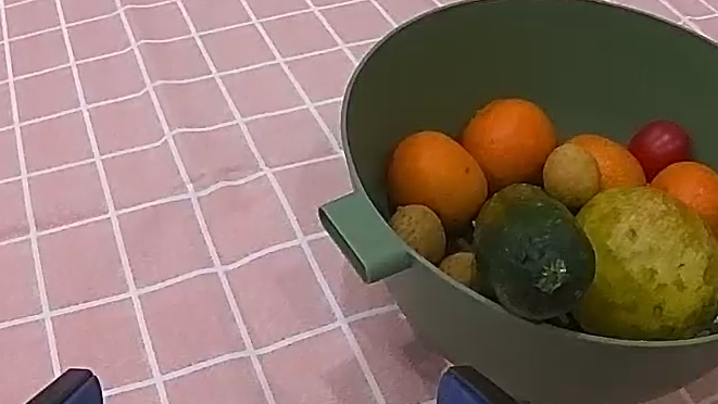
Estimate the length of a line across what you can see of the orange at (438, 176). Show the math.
Actual span ≈ 2.9 cm
Edge pixels: (426, 205), (453, 140)
Apparent span = sqrt((453 - 426)^2 + (205 - 140)^2) = 70 px
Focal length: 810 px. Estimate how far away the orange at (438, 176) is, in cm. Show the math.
Depth = focal length * actual span / apparent span = 810 * 2.9 / 70 = 33.6 cm
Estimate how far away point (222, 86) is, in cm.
43.8
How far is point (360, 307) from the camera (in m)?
0.32
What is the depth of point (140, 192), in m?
0.38
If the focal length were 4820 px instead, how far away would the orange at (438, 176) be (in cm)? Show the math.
Depth = focal length * actual span / apparent span = 4820 * 2.9 / 70 = 199.7 cm
